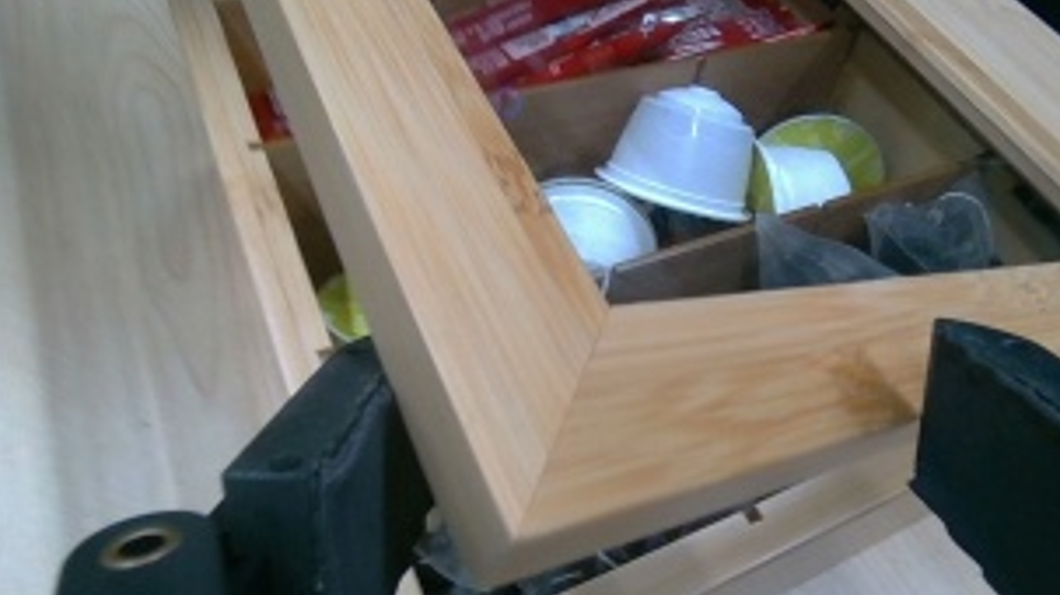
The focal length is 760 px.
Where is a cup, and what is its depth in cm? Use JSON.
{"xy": [680, 155], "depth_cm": 22.9}
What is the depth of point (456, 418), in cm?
8.2
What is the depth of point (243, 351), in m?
0.24
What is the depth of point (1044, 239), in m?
0.23
